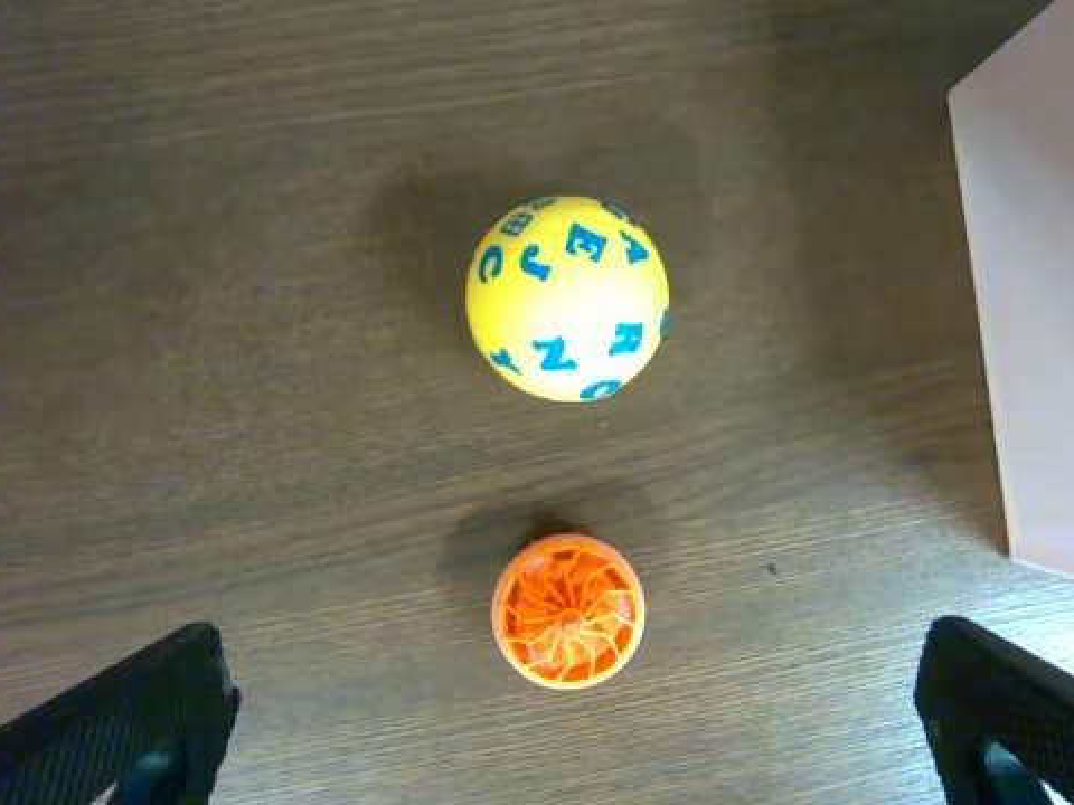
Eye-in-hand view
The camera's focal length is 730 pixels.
Prompt: Using the yellow ball as the anchor, which vertical direction in the image is the orange toy? Answer up or down.
Response: Down.

Prompt: From what you can see, is the yellow ball narrow enough to fit between fingers opened to 12 centimetres?
Response: Yes.

Prompt: Can you confirm whether the orange toy is narrower than 9.4 centimetres?
Response: Yes.

